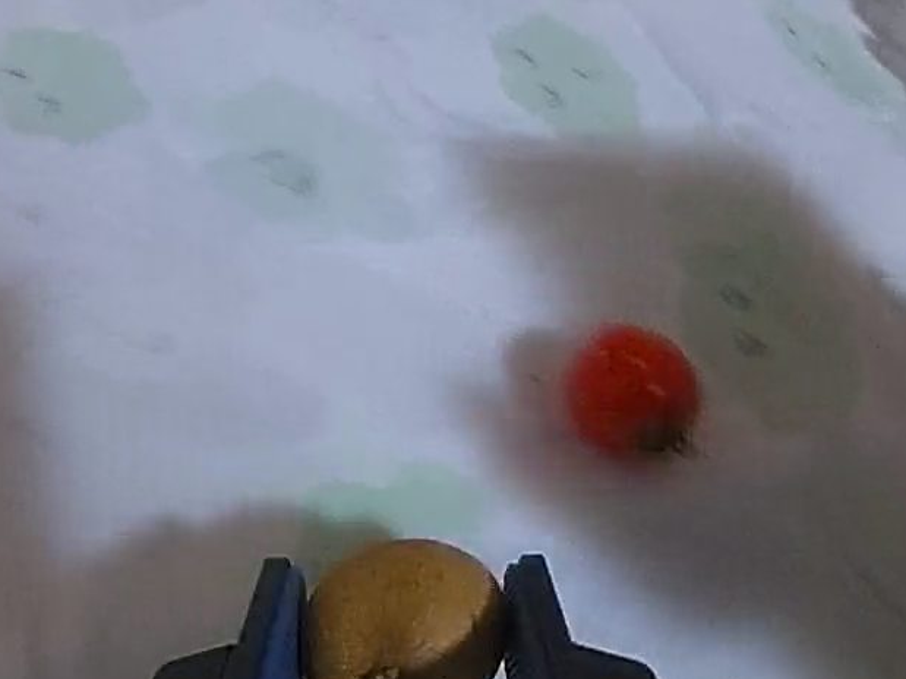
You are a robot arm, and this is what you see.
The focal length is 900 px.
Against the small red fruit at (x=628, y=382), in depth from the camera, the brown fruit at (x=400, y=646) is closer.
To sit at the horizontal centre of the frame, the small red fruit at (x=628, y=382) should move left.
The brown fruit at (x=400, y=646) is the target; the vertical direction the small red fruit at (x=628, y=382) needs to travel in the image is down.
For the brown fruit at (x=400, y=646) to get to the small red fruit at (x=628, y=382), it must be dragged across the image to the right.
